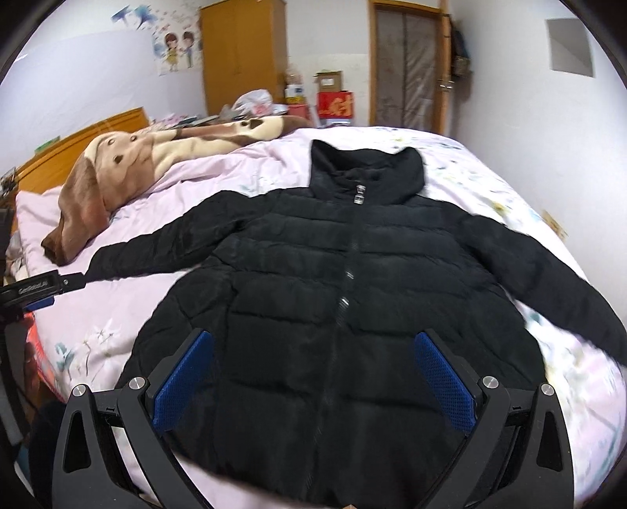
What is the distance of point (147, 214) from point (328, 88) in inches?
97.46

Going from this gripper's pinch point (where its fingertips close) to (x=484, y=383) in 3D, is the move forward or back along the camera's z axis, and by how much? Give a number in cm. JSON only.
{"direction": "back", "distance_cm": 6.8}

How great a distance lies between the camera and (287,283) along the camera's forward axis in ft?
1.023

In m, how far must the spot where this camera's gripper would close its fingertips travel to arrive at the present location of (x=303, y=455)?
0.126

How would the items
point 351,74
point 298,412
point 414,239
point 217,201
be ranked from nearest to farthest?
point 298,412
point 414,239
point 217,201
point 351,74

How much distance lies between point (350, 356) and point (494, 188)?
1.938 ft

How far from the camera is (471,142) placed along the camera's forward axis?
1.744m

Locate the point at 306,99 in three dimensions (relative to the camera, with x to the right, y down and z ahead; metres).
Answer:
(-0.056, -1.885, 2.329)

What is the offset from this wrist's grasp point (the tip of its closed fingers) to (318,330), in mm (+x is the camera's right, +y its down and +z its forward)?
(6, 37, 125)

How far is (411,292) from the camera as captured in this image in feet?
0.934

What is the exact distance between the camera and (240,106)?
1.750m

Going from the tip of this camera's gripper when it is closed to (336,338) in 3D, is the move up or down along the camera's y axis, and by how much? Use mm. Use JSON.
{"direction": "down", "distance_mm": 44}

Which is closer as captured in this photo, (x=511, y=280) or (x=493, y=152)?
(x=511, y=280)

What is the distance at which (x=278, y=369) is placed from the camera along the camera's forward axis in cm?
22.4

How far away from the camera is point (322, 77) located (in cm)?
209.5

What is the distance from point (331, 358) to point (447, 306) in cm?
15.5

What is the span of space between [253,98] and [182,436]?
7.342 ft

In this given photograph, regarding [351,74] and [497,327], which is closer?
[497,327]

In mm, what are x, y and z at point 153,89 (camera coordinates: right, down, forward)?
(-1322, -1456, 1290)

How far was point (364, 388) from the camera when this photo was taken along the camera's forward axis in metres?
0.201

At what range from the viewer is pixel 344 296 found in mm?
290

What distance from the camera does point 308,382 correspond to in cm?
21.1

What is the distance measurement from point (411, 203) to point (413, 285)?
230 mm

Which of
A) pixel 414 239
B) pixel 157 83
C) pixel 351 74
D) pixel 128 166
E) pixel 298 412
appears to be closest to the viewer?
pixel 298 412

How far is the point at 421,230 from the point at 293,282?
0.242m

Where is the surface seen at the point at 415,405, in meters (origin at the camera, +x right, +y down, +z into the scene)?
(0.096, 0.132, 0.179)

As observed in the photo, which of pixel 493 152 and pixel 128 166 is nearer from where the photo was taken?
pixel 128 166
